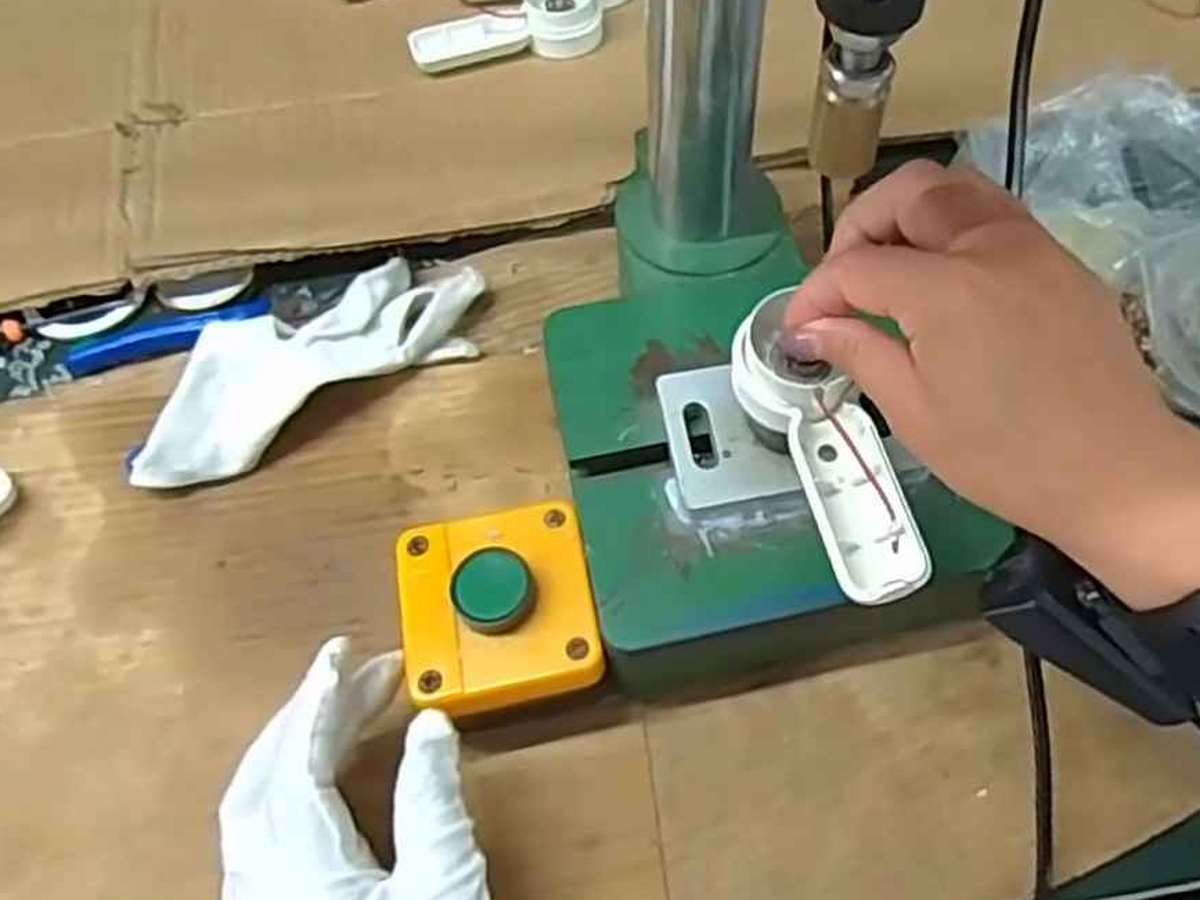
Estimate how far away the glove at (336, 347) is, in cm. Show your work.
Opposite edges: (130, 463), (486, 284)
Real size ≈ 18.3 cm
Size in pixels = √((486 - 130)² + (463 - 284)²) = 398 px
Focal length ≈ 970 px
Depth = focal length · real size / size in pixels = 970 · 18.3 / 398 = 44.6 cm
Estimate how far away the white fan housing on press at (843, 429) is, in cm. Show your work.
Opposite edges: (751, 311), (910, 595)
Real size ≈ 11.0 cm
Size in pixels = √((910 - 751)² + (595 - 311)²) = 325 px
Depth = focal length · real size / size in pixels = 970 · 11.0 / 325 = 32.8 cm
